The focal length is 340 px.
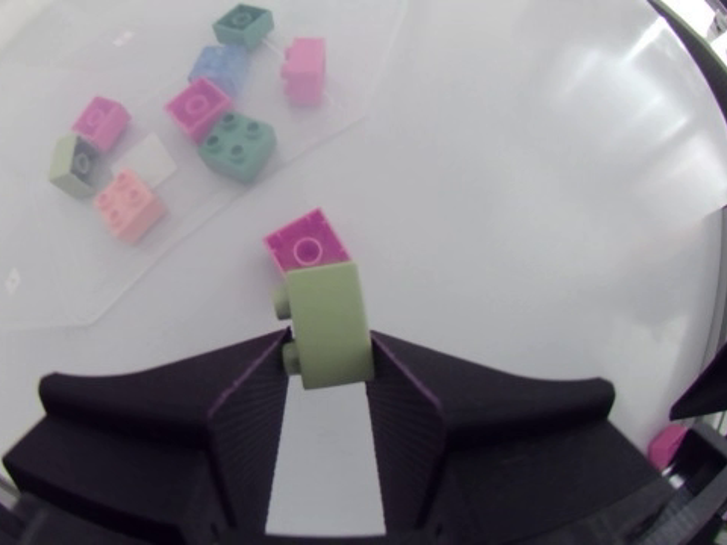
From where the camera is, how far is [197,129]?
0.16 metres

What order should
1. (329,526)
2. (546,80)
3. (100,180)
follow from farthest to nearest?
(546,80) > (100,180) > (329,526)

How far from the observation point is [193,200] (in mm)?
176

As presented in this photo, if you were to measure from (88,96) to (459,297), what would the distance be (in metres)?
0.32

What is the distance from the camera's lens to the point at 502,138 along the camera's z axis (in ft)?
0.67

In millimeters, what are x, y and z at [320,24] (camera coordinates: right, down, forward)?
(-28, -189, 213)

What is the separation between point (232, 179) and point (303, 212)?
0.05 meters

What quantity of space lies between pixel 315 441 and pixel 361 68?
232 millimetres

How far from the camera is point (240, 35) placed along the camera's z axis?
17.9 centimetres

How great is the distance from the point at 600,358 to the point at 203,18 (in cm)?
39.6

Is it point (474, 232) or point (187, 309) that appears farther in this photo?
point (474, 232)

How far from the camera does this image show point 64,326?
0.15 m

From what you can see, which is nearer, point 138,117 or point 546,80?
point 138,117

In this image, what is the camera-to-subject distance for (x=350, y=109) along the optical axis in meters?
0.20

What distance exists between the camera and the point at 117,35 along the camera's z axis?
0.655ft

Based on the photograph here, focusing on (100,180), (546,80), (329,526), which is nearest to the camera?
(329,526)

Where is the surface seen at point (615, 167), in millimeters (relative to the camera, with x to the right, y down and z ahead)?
(207, -78, 214)

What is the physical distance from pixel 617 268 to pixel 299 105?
0.803ft

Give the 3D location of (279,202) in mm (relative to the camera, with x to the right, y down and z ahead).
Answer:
(-46, -39, 182)

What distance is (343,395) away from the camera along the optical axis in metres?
0.17

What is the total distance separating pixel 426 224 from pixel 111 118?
0.682ft

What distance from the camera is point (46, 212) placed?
164 mm

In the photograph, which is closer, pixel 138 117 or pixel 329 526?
pixel 329 526
